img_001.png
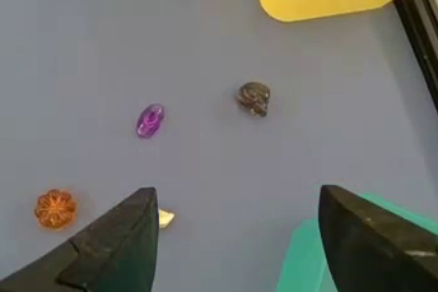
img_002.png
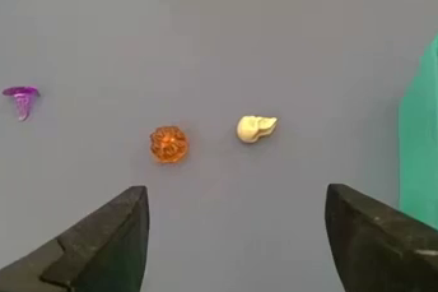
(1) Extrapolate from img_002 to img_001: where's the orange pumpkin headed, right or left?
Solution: Left.
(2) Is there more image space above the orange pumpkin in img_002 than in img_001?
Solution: No.
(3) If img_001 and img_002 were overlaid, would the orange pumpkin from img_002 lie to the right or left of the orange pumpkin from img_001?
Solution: Right.
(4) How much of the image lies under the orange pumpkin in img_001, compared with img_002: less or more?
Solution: Less.
